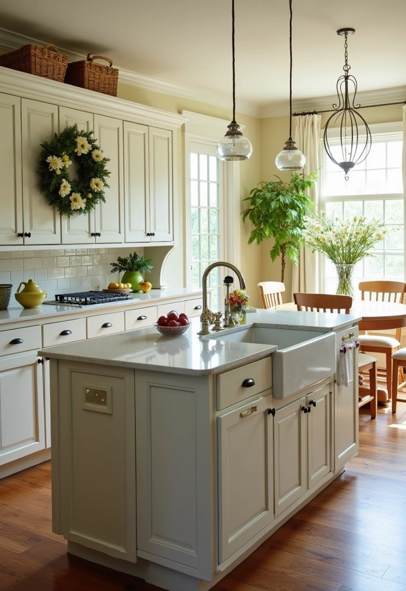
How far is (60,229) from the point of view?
4.15 m

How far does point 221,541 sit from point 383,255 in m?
4.59

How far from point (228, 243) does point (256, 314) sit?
292cm

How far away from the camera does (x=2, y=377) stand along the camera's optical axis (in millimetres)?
3482

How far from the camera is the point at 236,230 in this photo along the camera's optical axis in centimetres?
654

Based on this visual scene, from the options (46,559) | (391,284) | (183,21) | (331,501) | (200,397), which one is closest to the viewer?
(200,397)

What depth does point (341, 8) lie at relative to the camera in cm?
383

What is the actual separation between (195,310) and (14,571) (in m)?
2.80

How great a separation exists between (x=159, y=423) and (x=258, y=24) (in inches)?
114

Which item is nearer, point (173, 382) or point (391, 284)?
point (173, 382)

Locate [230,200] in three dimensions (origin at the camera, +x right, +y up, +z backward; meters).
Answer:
(0.29, 1.00, -6.46)

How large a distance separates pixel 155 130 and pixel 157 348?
109 inches

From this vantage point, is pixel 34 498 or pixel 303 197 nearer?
pixel 34 498

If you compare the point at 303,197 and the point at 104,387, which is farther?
the point at 303,197

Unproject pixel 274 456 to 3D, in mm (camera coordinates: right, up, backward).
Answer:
(318, -715, -2717)

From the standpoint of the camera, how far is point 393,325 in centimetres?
457

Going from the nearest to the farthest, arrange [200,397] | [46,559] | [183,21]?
[200,397], [46,559], [183,21]

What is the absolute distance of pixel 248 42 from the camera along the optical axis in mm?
4441

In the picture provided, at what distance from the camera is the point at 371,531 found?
291 centimetres

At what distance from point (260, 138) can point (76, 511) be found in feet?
17.2

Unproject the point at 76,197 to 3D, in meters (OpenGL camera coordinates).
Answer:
(-0.85, 0.67, -4.15)

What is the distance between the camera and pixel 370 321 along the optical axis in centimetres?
454

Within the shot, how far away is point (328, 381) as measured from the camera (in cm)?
328
